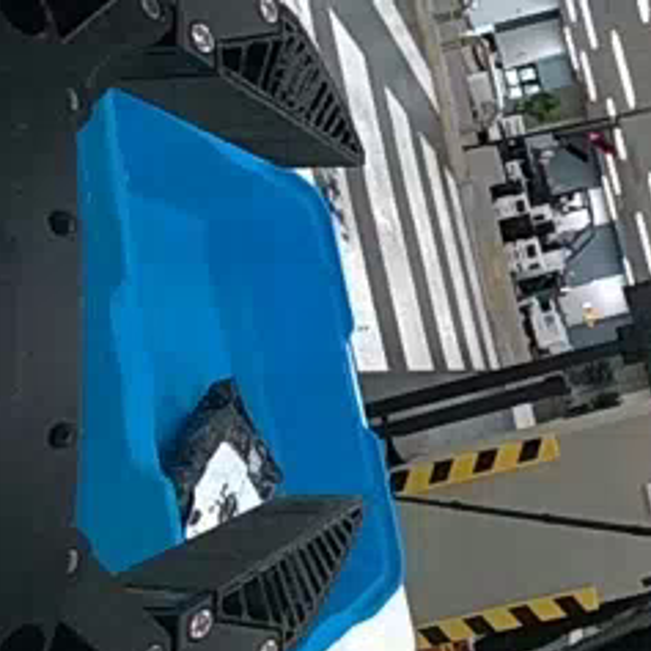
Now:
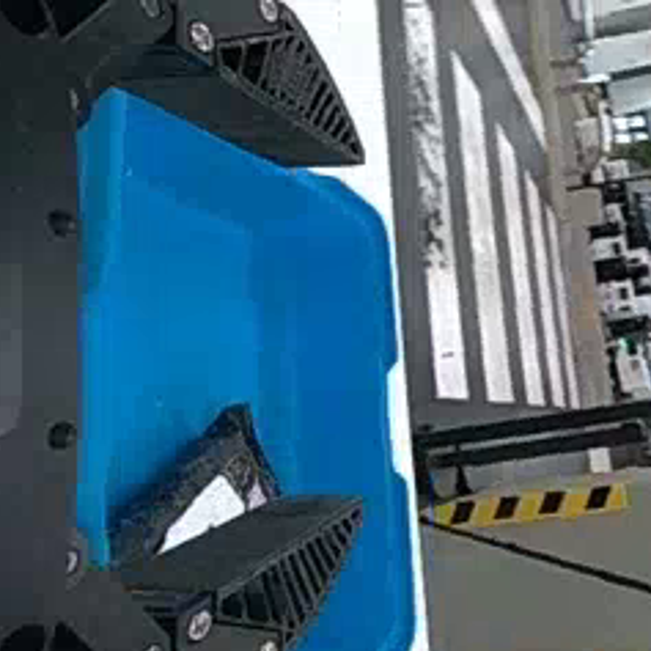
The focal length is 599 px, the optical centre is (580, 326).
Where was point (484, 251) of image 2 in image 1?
[387, 220]
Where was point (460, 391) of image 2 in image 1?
[379, 363]
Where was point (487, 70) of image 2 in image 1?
[367, 27]
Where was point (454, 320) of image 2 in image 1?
[365, 292]
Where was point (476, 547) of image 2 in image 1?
[422, 511]
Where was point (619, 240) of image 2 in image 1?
[522, 198]
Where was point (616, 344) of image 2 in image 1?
[529, 302]
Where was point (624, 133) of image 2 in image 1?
[517, 86]
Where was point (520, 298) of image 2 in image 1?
[429, 264]
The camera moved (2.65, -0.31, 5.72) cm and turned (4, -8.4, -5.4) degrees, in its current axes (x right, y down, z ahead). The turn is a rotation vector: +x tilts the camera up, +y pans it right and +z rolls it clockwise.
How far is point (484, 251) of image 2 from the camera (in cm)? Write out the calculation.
In image 1: (387, 220)
Lens distortion: small
With the camera's turn undone = (387, 220) rotated by (-4, 8.4, 5.4) degrees = (490, 253)
Disparity in x = 490 - 484 = 6 px, too small to triangulate
Depth by eye ≈ 371.5 cm
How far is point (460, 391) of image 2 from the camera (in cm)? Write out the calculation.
In image 1: (379, 363)
Lens distortion: small
With the camera's turn undone = (379, 363) rotated by (-4, 8.4, 5.4) degrees = (467, 389)
Disparity in x = 467 - 460 = 7 px, too small to triangulate
Depth by eye ≈ 299.1 cm
